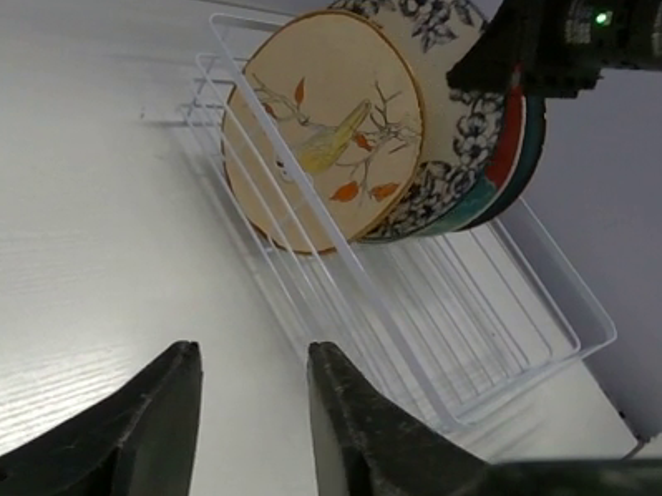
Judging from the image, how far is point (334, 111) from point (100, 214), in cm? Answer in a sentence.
The direct distance between point (334, 111) and point (100, 214) works out to 20.9 centimeters.
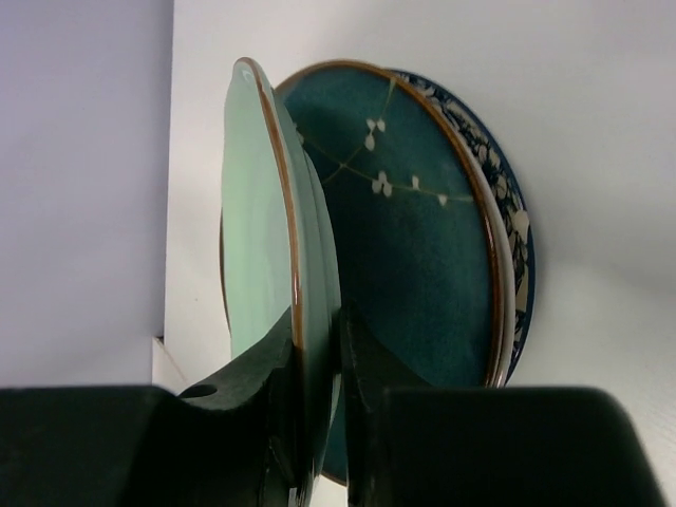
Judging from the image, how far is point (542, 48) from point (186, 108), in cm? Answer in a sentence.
The direct distance between point (542, 48) and point (186, 108) works out to 39.5 centimeters.
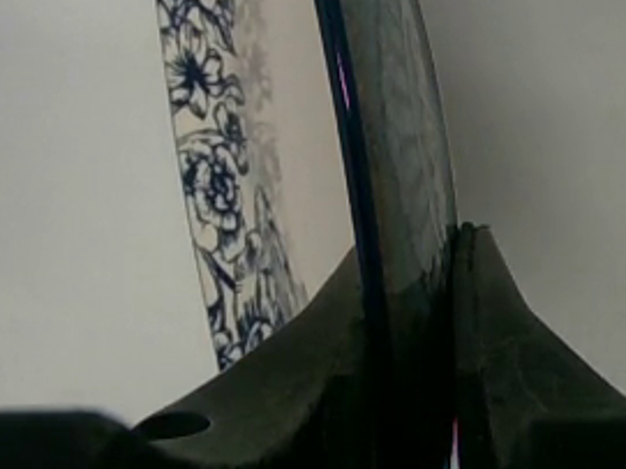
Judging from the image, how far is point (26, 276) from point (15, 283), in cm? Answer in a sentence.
The direct distance between point (26, 276) and point (15, 283) works out to 0.7 centimeters.
